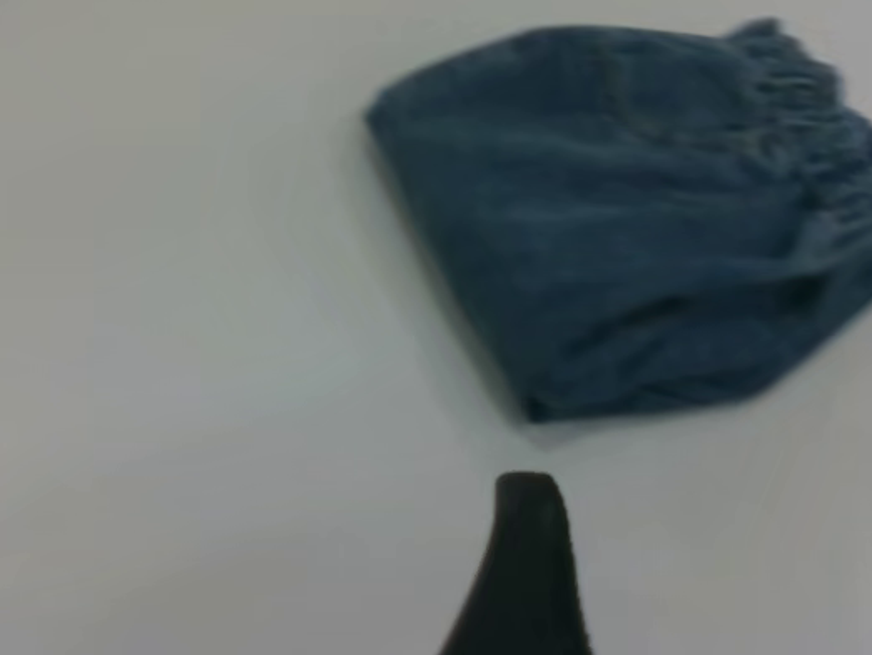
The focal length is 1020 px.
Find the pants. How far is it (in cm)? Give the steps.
Position in the image: (632, 209)
Opposite edges: (571, 25), (770, 384)
Size in the image = sqrt((770 - 571)^2 + (384 - 25)^2) = 410 px
Actual size: about 22.4 cm
Distance from the camera = focal length * actual size / size in the image = 1020 * 22.4 / 410 = 55.7 cm
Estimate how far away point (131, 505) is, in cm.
46.4
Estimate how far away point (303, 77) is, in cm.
63.5
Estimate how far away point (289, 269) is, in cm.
54.7
